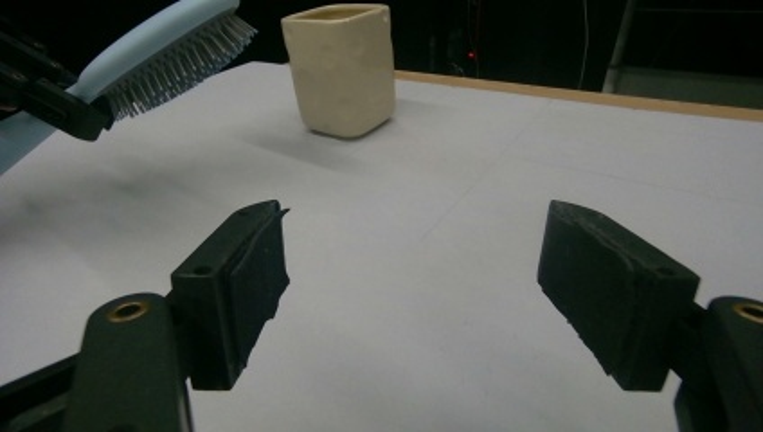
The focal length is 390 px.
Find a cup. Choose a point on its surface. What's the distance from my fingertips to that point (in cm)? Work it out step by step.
Where the fingertips would meet: pixel (411, 238), depth ~ 11.2 cm
Cup: pixel (342, 67), depth ~ 33.5 cm
Forward = object depth - fingertip depth = 33.5 - 11.2 = 22.3 cm
Right of the fingertips ~ -4.1 cm
Down from the fingertips ~ -13.3 cm
Total distance = sqrt(forward**2 + right**2 + down**2) = sqrt(22.3**2 + (-4.1)**2 + (-13.3)**2) = 26.3 cm
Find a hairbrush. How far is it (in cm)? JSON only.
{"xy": [166, 49], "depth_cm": 23.9}
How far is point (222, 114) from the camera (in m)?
0.47
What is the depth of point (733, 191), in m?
0.26
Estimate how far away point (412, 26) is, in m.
1.68
